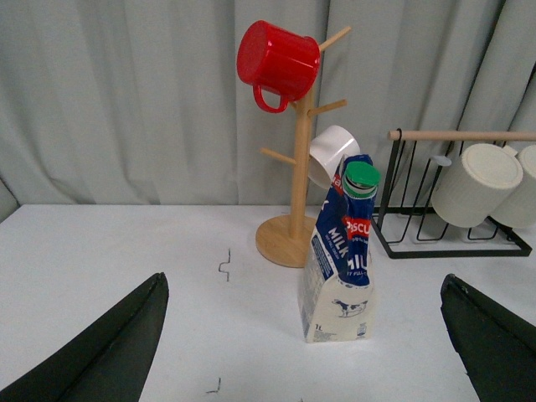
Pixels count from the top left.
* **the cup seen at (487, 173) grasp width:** 8.0 centimetres
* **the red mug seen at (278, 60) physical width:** 9.1 centimetres
